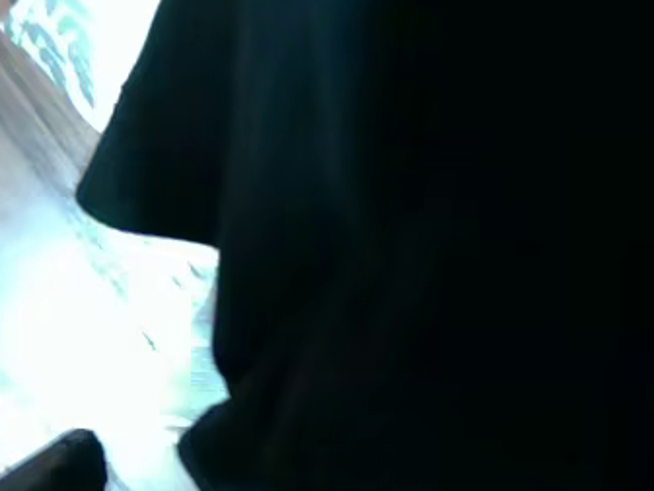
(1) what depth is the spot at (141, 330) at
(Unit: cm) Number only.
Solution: 19
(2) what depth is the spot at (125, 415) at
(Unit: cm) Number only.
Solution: 20
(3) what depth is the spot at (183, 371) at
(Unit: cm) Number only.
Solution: 20
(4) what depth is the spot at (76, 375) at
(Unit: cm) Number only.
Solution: 19
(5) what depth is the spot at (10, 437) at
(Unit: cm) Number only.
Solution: 20
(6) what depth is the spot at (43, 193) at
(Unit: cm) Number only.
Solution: 18
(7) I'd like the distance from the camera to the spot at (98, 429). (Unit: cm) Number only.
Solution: 20
